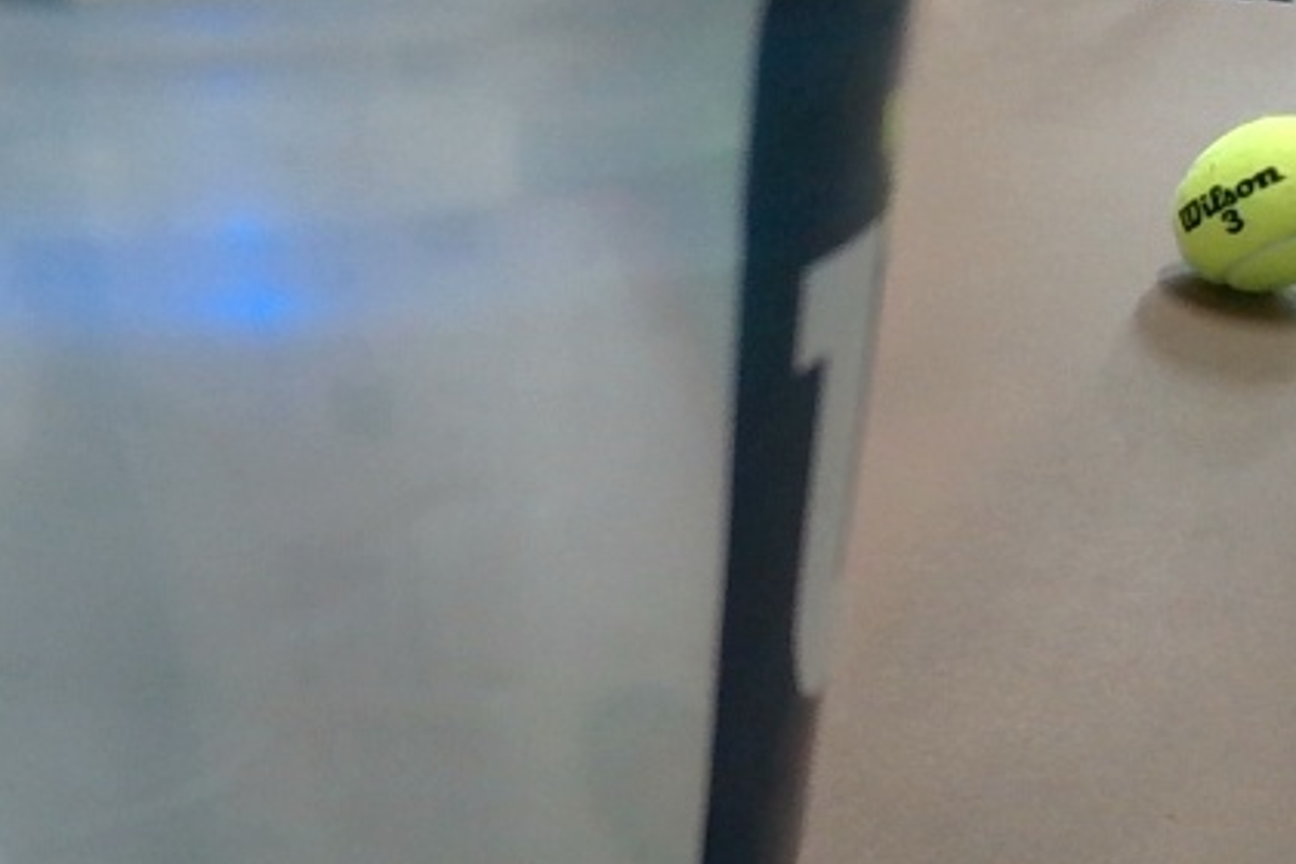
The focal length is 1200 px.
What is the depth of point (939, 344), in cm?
47.7
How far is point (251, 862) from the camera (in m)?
0.07
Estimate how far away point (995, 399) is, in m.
0.44
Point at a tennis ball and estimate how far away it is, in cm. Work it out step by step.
Location: (1272, 202)
Edge pixels: (1272, 118), (1272, 288)
Span in the image = 288 - 118 = 170 px
Physical span ≈ 6.7 cm
Depth = focal length * physical span / span in the image = 1200 * 6.7 / 170 = 47.3 cm
